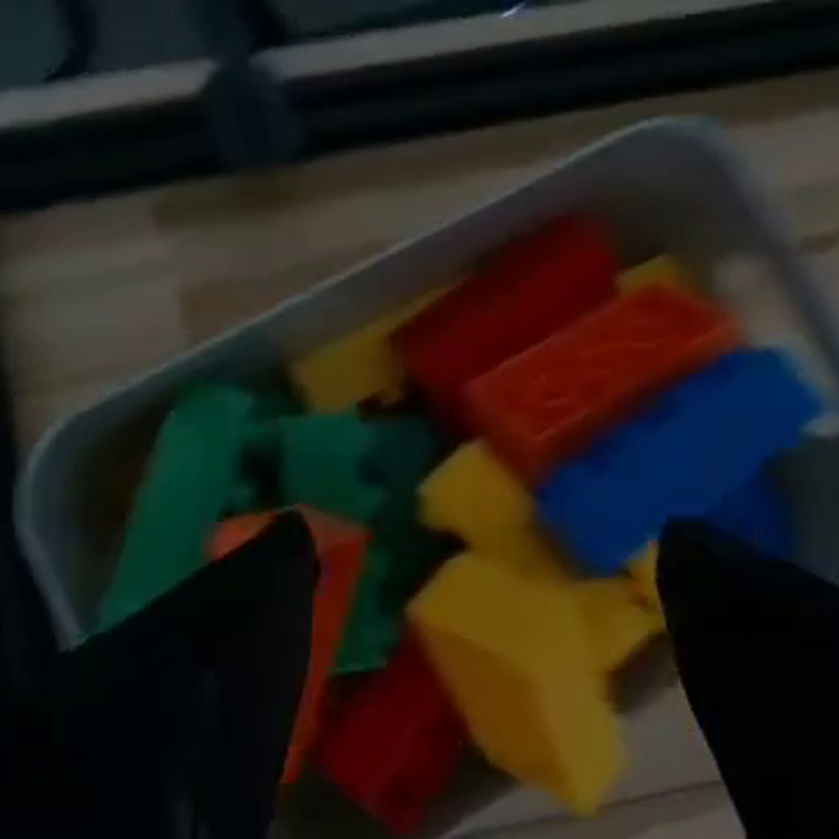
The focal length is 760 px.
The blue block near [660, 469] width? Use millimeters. It's about 24 mm across.
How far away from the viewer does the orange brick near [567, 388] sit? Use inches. Depth: 7.4 in.
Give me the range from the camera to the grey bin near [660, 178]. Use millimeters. 202 mm.
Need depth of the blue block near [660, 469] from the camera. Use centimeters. That's 15.5 cm.
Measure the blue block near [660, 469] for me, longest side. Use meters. I'd say 0.061 m.
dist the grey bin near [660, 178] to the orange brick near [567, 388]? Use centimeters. Approximately 6.5 cm.
